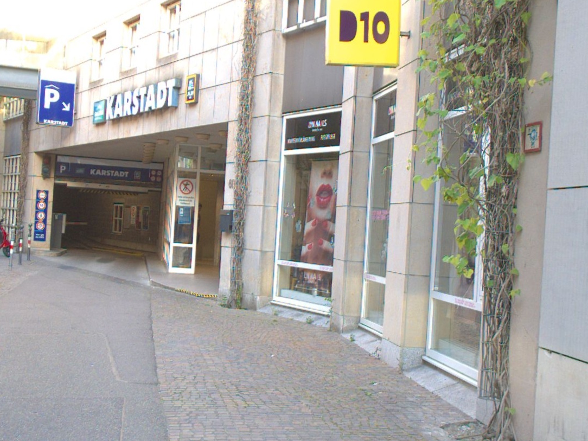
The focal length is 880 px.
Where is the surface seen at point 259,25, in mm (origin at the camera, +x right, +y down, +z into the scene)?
(-615, -3316, 15598)

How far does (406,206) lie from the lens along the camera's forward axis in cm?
972

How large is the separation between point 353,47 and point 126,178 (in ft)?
66.8

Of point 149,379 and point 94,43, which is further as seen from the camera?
point 94,43

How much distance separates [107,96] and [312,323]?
11168 millimetres

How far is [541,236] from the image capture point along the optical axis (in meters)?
6.29

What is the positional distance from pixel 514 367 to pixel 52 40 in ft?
76.8

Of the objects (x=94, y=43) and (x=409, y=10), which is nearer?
(x=409, y=10)

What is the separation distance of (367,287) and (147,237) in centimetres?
2130

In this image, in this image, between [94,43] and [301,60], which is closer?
[301,60]

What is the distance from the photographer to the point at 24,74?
25372mm

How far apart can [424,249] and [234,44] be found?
7.99 meters

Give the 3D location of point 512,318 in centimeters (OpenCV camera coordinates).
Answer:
(163, 70, 665)

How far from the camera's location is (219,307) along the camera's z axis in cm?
1517

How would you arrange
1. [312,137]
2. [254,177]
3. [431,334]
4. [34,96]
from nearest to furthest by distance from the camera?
1. [431,334]
2. [312,137]
3. [254,177]
4. [34,96]

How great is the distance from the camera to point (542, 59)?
642 centimetres

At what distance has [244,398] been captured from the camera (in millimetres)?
7547

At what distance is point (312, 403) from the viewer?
753 centimetres

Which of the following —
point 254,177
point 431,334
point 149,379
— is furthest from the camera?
point 254,177

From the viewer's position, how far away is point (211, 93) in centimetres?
1713

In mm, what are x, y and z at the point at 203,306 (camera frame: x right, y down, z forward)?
(-1584, 1429, 15196)

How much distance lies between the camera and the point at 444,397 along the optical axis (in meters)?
8.08

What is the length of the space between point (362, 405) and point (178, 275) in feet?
43.9
